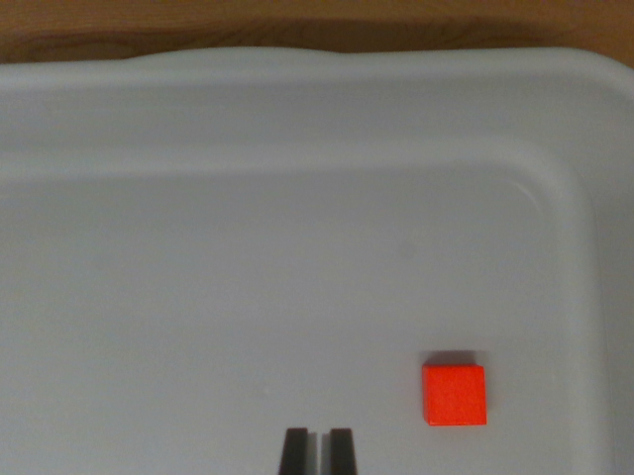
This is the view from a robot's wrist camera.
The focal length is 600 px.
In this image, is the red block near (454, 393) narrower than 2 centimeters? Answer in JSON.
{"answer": false}
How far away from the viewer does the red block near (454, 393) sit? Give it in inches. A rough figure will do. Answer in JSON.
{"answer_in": 18}
